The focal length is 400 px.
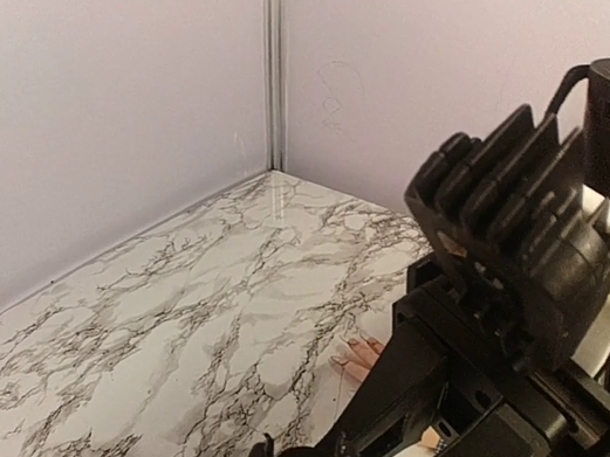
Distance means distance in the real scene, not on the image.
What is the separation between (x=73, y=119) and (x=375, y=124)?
52.3 cm

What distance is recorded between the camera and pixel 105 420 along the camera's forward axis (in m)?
0.340

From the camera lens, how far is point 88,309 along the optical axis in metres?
0.480

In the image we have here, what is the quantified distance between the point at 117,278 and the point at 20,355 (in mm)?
187

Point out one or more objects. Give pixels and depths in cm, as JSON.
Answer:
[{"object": "nails", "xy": [355, 341], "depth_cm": 43.1}]

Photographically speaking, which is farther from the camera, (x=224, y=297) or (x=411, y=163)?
(x=411, y=163)

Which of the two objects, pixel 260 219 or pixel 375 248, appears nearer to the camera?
pixel 375 248

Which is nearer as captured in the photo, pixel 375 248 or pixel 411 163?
pixel 375 248

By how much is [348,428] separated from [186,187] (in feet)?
2.232

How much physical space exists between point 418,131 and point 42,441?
0.719 m

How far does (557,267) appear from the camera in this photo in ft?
0.146

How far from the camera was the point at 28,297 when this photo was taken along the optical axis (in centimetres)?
49.5

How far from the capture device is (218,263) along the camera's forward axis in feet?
1.877

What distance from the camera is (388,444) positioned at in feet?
0.403

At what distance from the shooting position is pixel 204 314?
481mm

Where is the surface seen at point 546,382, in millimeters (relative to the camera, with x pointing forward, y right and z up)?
(96, 72, -45)

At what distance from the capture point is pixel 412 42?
2.000 feet

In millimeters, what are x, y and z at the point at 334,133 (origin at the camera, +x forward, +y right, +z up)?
(790, 59, 193)
